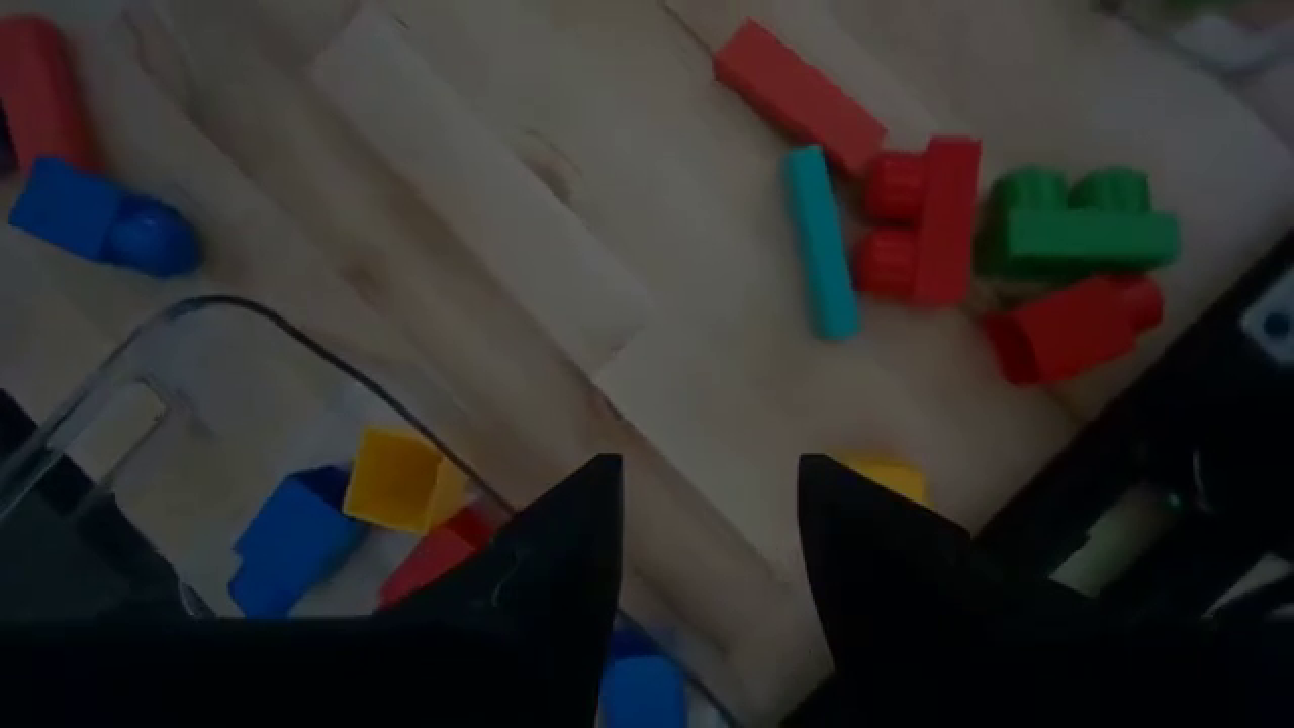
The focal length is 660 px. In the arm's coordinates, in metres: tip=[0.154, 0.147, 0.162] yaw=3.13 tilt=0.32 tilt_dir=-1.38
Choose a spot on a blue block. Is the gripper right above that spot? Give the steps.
Blue block: pixel (77, 211)
Going straight down, the gripper lands at: (704, 389)
Gap right in the picture ≈ -0.256 m
Gap up in the picture ≈ 0.073 m
Picture right, in the arm's axes = (cos(yaw), sin(yaw)) = (cos(3.13), sin(3.13)) = (-1.000, 0.012)
Picture up, in the arm's axes = (-sin(yaw), cos(yaw)) = (-0.012, -1.000)
Move = gap right × picture right + gap up × picture up = -0.256 × (-1.000, 0.012) + 0.073 × (-0.012, -1.000) = (0.255, -0.076) m
New position = tip + move = (0.154, 0.147) + (0.255, -0.076) = (0.409, 0.071) m
Length of the move = √(0.255² + (-0.076)²) = 0.266 m
Lined up (within 0.02 m)? 0.266 ≥ 0.02, so no
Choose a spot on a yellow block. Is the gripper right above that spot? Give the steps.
Yellow block: pixel (397, 498)
Going straight down, the gripper lands at: (704, 389)
Gap right in the picture ≈ -0.109 m
Gap up in the picture ≈ -0.035 m
Picture right, in the arm's axes = (cos(yaw), sin(yaw)) = (cos(3.13), sin(3.13)) = (-1.000, 0.012)
Picture up, in the arm's axes = (-sin(yaw), cos(yaw)) = (-0.012, -1.000)
Move = gap right × picture right + gap up × picture up = -0.109 × (-1.000, 0.012) + (-0.035) × (-0.012, -1.000) = (0.109, 0.034) m
New position = tip + move = (0.154, 0.147) + (0.109, 0.034) = (0.263, 0.181) m
Length of the move = √(0.109² + 0.034²) = 0.114 m
Lined up (within 0.02 m)? 0.114 ≥ 0.02, so no
